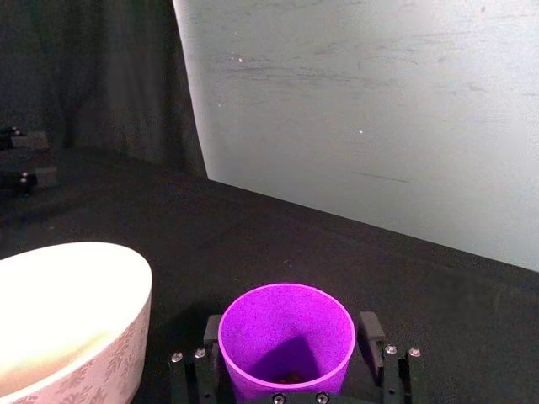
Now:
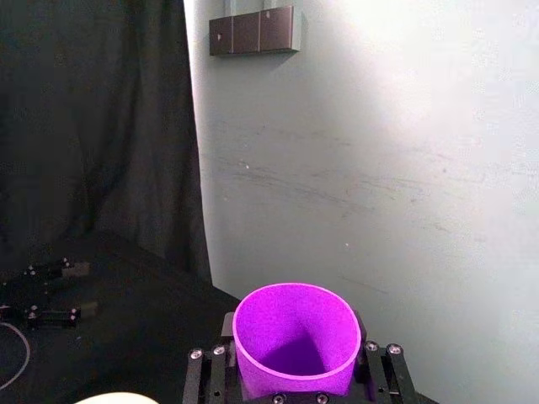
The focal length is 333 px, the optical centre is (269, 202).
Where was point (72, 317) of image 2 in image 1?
[23, 180]
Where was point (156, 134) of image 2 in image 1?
[130, 29]
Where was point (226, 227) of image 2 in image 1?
[222, 138]
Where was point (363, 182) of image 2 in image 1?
[378, 48]
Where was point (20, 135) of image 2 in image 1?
out of view
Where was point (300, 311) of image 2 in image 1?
moved
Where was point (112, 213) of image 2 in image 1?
[92, 127]
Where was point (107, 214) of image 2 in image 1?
[87, 128]
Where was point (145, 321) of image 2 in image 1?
[129, 211]
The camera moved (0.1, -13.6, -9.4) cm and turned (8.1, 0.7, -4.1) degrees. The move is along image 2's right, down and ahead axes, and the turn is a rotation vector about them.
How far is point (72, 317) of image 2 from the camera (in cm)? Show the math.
Match in image 1: (23, 180)
Lens distortion: small
Without the rotation = (23, 180) rotated by (-8.1, -0.7, 4.1) degrees = (18, 209)
Disparity in y = 209 - 317 = -108 px
Pixels from centre = 209 - 202 = 7 px
Depth = (focal length * move down - pixels from centre * move ahead) / disparity = (333 * (-13.6) - 7 * (-9.4)) / (-108) = (-4528.8 - (-65.8)) / (-108) = -4463 / (-108) = 41.3 cm
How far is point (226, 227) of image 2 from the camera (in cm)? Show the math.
Match in image 1: (222, 138)
Lens distortion: small
Without the rotation = (222, 138) rotated by (-8.1, -0.7, 4.1) degrees = (222, 182)
Disparity in y = 182 - 227 = -45 px
Pixels from centre = 182 - 202 = -20 px
Depth = (focal length * move down - pixels from centre * move ahead) / disparity = (333 * (-13.6) - (-20) * (-9.4)) / (-45) = (-4528.8 - 188) / (-45) = -4716.8 / (-45) = 104.8 cm
